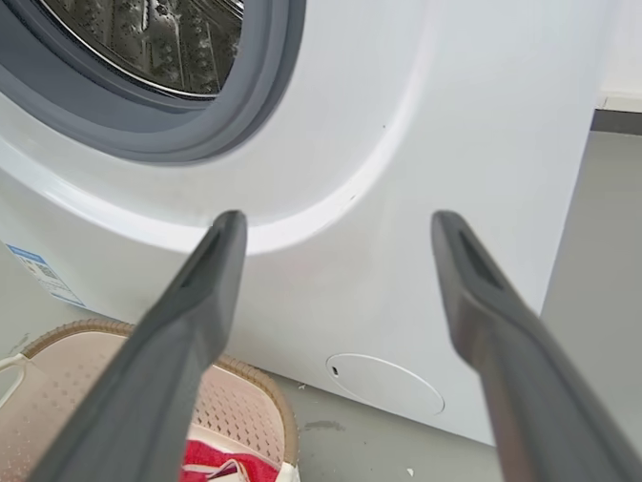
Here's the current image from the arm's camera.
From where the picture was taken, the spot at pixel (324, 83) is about 0.252 metres away.
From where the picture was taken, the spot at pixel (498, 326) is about 0.081 metres away.
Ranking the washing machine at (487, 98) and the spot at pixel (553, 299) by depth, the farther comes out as the spot at pixel (553, 299).
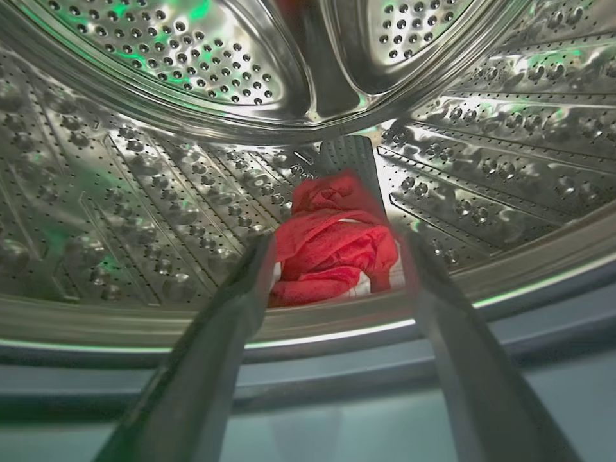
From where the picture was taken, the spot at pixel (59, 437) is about 0.136 metres away.
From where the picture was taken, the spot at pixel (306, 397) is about 0.163 metres away.
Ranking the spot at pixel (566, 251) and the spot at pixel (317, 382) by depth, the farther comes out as the spot at pixel (317, 382).
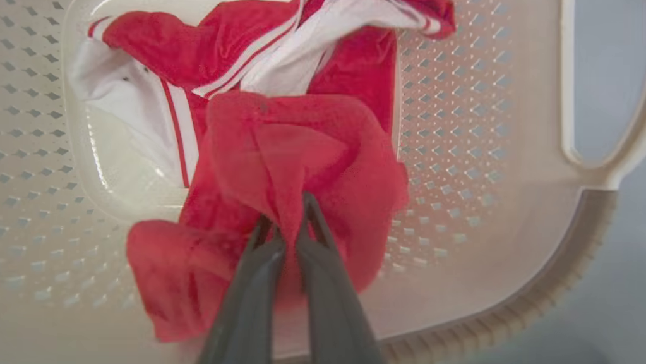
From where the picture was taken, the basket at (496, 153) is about 0.188 metres away.
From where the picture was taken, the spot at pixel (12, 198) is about 0.151 metres away.
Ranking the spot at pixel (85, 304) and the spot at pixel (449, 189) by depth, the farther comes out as the spot at pixel (449, 189).
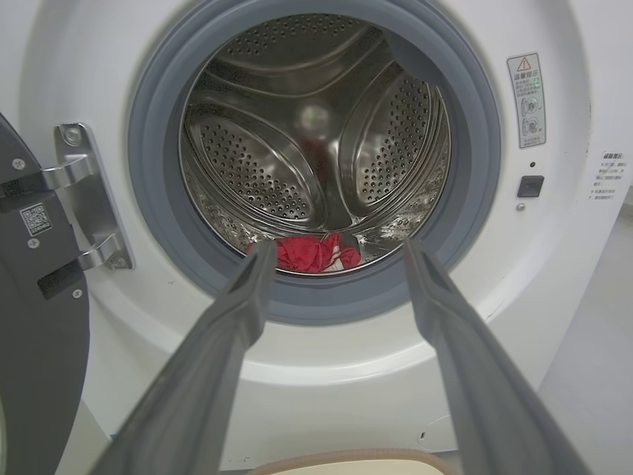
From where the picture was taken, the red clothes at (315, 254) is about 0.500 metres away.
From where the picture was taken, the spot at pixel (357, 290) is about 0.394 metres away.
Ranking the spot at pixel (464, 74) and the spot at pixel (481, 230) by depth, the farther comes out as the spot at pixel (481, 230).
